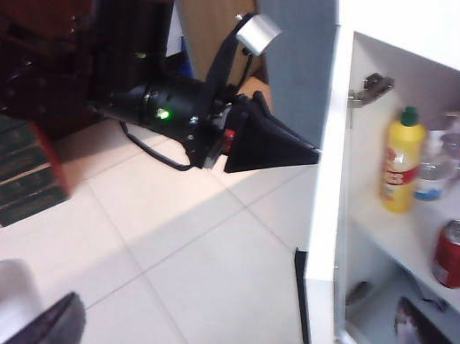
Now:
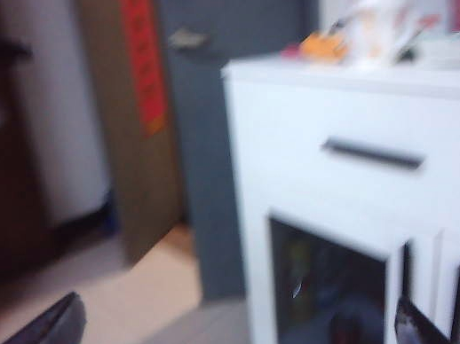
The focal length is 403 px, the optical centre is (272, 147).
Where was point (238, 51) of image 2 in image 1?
out of view
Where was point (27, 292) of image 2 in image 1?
[112, 136]
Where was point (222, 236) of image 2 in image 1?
[301, 96]
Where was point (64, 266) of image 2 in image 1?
hidden
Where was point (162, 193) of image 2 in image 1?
hidden
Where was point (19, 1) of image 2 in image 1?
out of view
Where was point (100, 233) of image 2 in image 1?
hidden
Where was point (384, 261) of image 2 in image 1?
out of view
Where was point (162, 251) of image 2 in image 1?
hidden
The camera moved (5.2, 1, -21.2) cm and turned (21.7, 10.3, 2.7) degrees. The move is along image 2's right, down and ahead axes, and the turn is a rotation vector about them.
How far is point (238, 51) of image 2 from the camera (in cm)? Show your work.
Match in image 1: out of view, so can't triangulate
Depth ≈ 138.7 cm
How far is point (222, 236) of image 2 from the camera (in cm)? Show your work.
Match in image 1: (301, 96)
Lens distortion: small
With the camera's turn undone = (301, 96) rotated by (-21.7, -10.3, -2.7) degrees = (228, 252)
Disparity in y = 252 - 236 = 16 px
Pixels from centre = 252 - 147 = 105 px
Depth = (focal length × move down - pixels from centre × move ahead) / disparity = (403 × 1 - 105 × (-21.2)) / 16 = (403 - (-2226)) / 16 = 2629 / 16 = 164.3 cm
